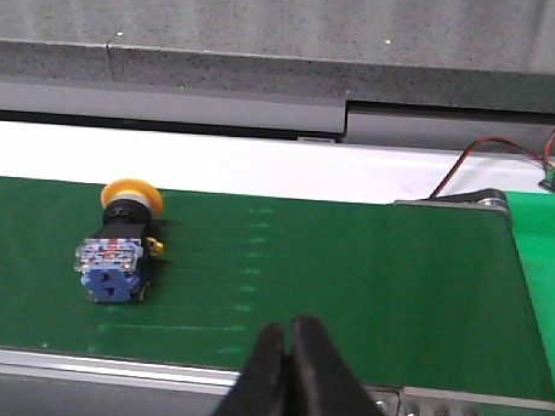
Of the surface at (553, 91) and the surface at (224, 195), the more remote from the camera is the surface at (553, 91).
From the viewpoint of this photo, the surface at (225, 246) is 15.2 inches away.
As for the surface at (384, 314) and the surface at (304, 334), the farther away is the surface at (384, 314).
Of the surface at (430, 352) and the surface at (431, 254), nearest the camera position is the surface at (430, 352).
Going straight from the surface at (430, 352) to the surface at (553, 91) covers 12.6 inches.
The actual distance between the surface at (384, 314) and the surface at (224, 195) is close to 5.9 inches.
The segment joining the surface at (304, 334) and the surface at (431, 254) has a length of 11.4 inches.
